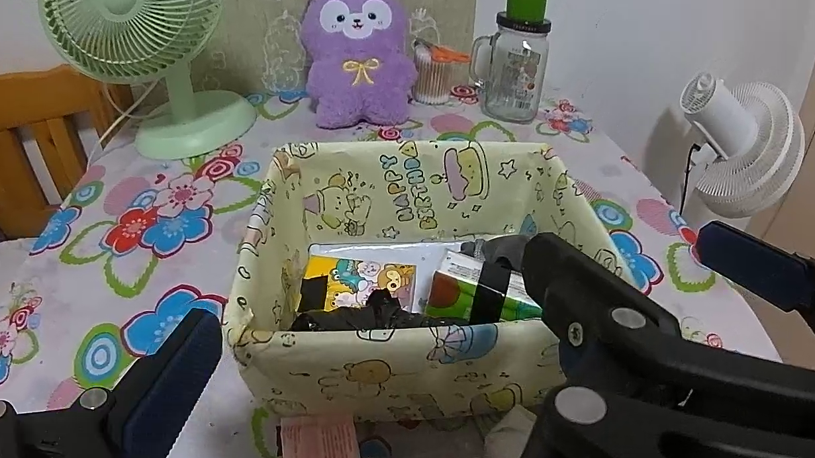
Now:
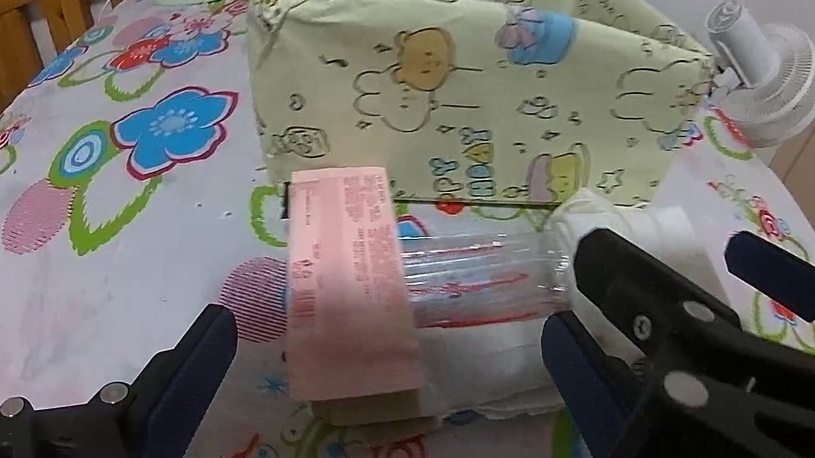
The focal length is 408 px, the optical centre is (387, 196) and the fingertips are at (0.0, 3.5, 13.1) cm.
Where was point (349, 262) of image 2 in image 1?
out of view
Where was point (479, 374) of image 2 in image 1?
out of view
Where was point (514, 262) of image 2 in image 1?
out of view
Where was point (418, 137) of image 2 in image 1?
[374, 399]
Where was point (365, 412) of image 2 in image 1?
out of view
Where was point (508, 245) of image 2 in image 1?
out of view
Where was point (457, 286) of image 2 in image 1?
out of view
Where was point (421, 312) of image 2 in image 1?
out of view
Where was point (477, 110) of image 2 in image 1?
[418, 387]
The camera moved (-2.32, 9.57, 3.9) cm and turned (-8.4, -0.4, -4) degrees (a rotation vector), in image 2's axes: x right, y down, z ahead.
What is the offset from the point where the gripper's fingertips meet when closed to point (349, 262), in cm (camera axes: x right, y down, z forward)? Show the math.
Match in image 1: out of view, so can't triangulate
Depth ≈ 13.0 cm
Right of the camera = (x - centre x) × depth / focal length = (349 - 387) × 13.0 / 408 = -1.2 cm
Down from the camera = (y - centre y) × depth / focal length = (262 - 196) × 13.0 / 408 = 2.1 cm
Offset = (right, down, depth) - fingertips = (-1.2, 2.1, 13.0) - (0.0, 3.5, 13.1) = (-1.2, -1.4, -0.1) cm
Would the fingertips close on that exact spot? maybe
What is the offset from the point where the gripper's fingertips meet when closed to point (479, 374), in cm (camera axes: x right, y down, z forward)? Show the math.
Match in image 1: out of view, so can't triangulate
Depth ≈ 11.8 cm
Right of the camera ≈ 2.9 cm
Down from the camera ≈ 5.6 cm
Offset = (right, down, depth) - fingertips = (2.9, 5.6, 11.8) - (0.0, 3.5, 13.1) = (2.9, 2.1, -1.3) cm
Would the fingertips close on that exact spot? maybe
